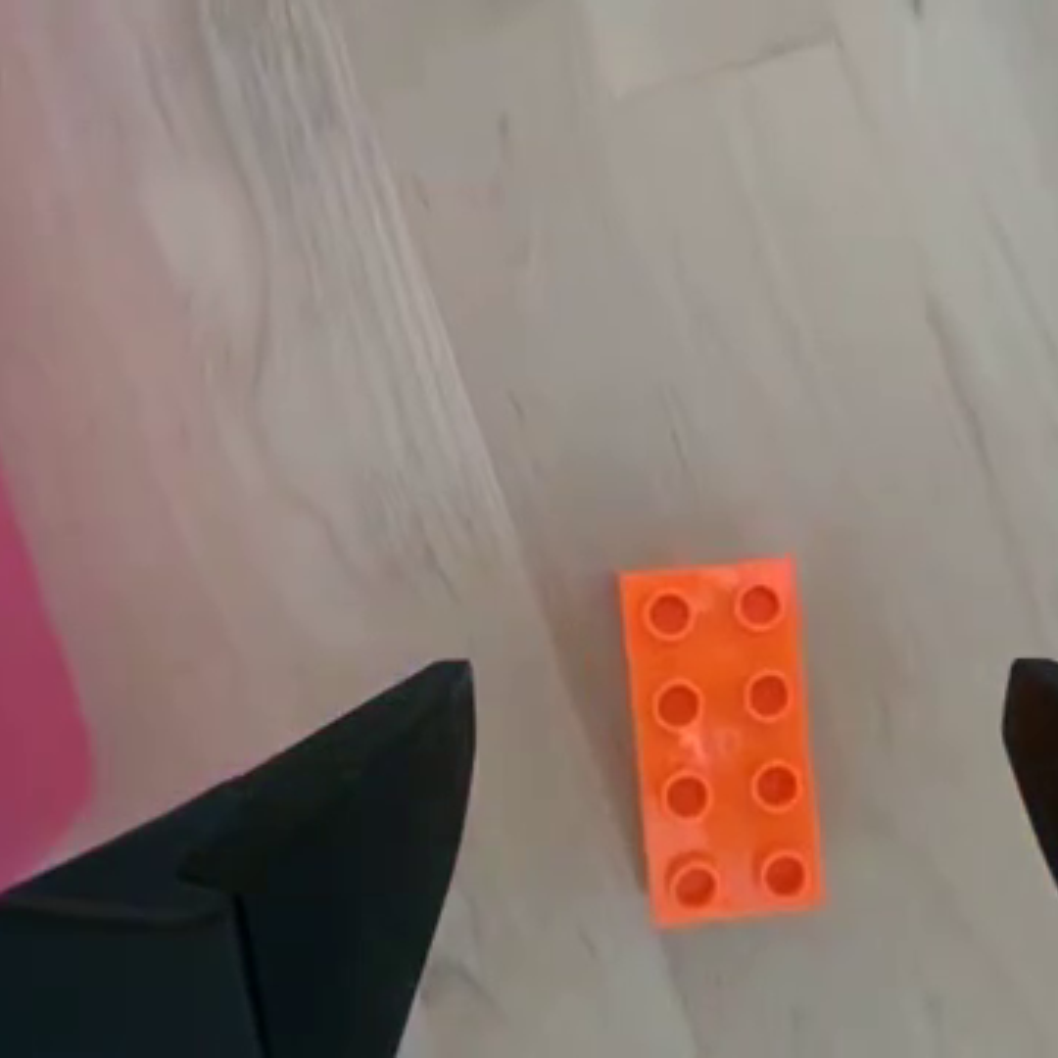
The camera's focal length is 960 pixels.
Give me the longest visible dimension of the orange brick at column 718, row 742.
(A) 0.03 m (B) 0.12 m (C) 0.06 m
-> (C) 0.06 m
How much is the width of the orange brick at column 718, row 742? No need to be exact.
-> 0.03 m
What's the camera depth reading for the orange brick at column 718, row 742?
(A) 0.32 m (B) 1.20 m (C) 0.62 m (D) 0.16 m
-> (D) 0.16 m
